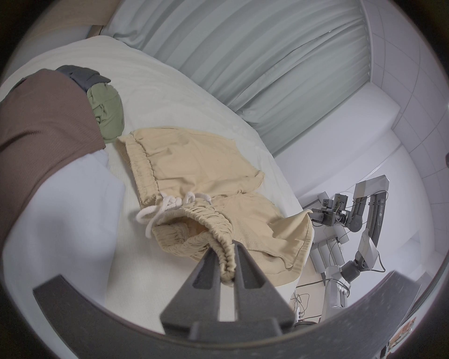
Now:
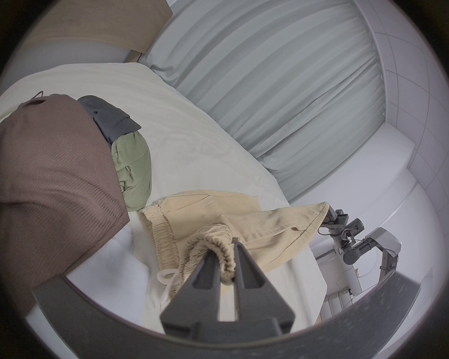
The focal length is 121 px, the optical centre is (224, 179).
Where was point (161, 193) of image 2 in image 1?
[133, 128]
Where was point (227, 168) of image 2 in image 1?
[201, 115]
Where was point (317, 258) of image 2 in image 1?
[303, 207]
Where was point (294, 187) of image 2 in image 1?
[275, 140]
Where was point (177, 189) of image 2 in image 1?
[149, 126]
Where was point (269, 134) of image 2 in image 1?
[246, 86]
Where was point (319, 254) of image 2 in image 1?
[304, 204]
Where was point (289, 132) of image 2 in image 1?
[267, 83]
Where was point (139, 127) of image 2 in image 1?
[109, 80]
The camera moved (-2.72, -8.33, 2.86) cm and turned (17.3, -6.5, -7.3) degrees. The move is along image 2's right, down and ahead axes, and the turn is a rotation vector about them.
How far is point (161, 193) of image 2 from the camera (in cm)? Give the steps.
Match in image 1: (133, 128)
Lens distortion: too large to triangulate
Depth by eye: about 21.4 cm
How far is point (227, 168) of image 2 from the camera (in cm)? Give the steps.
Match in image 1: (201, 115)
Lens distortion: too large to triangulate
Depth by eye: about 53.2 cm
